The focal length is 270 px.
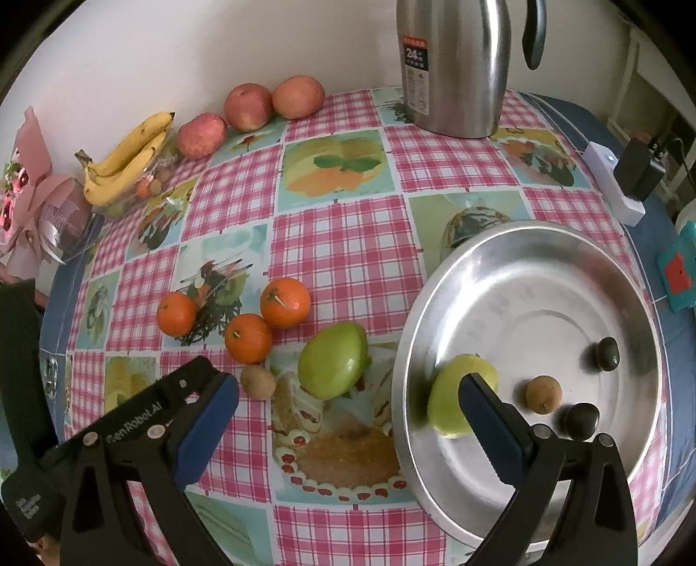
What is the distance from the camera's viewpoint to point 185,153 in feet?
0.988

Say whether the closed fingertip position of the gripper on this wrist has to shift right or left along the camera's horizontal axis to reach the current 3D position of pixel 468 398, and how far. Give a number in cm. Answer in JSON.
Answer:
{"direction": "right", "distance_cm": 5.0}

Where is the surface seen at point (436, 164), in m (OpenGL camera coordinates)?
(0.090, 0.135, -0.232)

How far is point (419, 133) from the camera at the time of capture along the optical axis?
0.852 feet

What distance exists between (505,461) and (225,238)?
27.8 cm

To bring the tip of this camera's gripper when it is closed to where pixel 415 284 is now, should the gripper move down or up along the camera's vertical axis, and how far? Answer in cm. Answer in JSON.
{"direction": "up", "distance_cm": 4.8}

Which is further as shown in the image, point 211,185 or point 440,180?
point 211,185

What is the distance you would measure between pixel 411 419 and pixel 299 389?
0.084 meters

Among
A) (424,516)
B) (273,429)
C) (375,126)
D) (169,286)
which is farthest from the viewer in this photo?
(375,126)

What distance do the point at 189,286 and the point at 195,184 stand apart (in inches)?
6.39

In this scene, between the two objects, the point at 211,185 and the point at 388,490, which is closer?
the point at 388,490

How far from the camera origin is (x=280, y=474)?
0.517 ft

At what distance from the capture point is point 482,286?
6.93 inches

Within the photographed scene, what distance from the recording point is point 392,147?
0.251 meters

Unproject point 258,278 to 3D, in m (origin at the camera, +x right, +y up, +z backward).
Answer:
(-0.076, 0.018, -0.220)

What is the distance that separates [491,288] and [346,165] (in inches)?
7.23

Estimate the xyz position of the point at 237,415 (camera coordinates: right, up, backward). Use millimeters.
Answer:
(-84, -89, -180)

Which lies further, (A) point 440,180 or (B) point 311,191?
(B) point 311,191

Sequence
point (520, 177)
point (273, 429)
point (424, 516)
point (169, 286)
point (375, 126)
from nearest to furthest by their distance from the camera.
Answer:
point (424, 516) → point (273, 429) → point (520, 177) → point (169, 286) → point (375, 126)

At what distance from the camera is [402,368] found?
142 millimetres

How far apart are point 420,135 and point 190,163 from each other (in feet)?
1.142

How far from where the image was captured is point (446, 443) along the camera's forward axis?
146 mm

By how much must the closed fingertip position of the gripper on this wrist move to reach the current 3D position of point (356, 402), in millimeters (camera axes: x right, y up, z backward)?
(6, -32, -42)

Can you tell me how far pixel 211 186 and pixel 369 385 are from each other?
296mm

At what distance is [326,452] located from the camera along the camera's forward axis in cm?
16.0

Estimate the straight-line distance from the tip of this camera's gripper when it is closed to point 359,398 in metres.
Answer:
0.052

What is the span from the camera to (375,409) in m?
0.167
